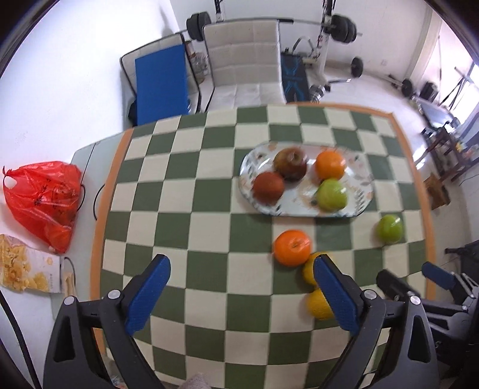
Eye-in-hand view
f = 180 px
Prompt: If the floral oval plate at (364, 176) were pushed sideways toward the image's middle, would it go left or right? Return JSON.
Response: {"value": "left"}

Prompt: Would the camera flash's light be stronger by the time it reached the white chair at (245, 62) than at the green apple at (331, 195)? Return JSON.
Response: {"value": "no"}

Prompt: To drag the green apple at (331, 195) away from the white chair at (245, 62), should I pull it rightward in the picture? Return JSON.
Response: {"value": "yes"}

Prompt: Which side of the green apple at (331, 195), left or right, should a spoon go if it must sit between the green apple at (331, 195) and the white chair at (245, 62) in the picture? Return JSON.
Response: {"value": "left"}

Prompt: Were the two exactly the same model, which would appear tinier in this gripper's view, the reddish-brown fruit at (268, 188) or the white chair at (245, 62)? Return JSON.
Response: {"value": "the white chair"}

